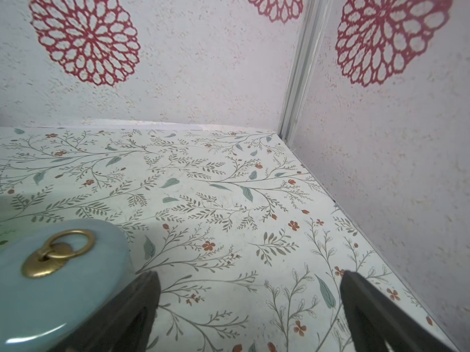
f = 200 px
Along the direction of approach, how far does the glazed green tea canister lie ahead of the tips?
Answer:
In the gripper's forward direction, the gap from the tips to the glazed green tea canister measures 0.8 centimeters.
does the tool need to go right to center on the glazed green tea canister
Answer:
Nope
